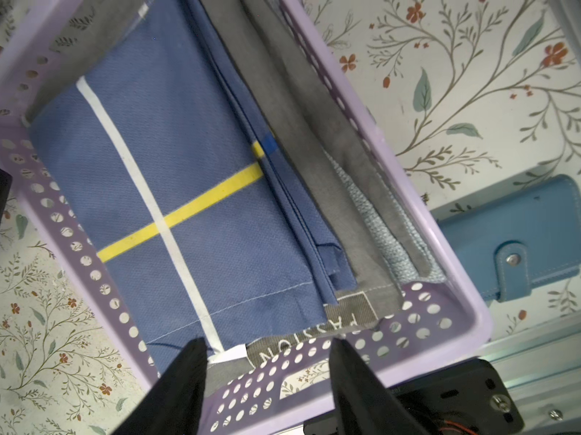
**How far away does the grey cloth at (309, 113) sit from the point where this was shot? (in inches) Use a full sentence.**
The distance from the camera to the grey cloth at (309, 113) is 6.0 in.

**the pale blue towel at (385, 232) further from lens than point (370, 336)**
No.

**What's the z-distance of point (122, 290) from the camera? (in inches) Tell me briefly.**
The camera sees point (122, 290) at a depth of 7.6 in.

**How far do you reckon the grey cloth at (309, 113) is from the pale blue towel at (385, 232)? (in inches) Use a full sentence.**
Going straight from the grey cloth at (309, 113) to the pale blue towel at (385, 232) covers 3.5 in.

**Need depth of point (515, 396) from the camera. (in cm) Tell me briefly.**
Point (515, 396) lies at roughly 25.1 cm from the camera.

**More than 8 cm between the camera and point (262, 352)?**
Yes.

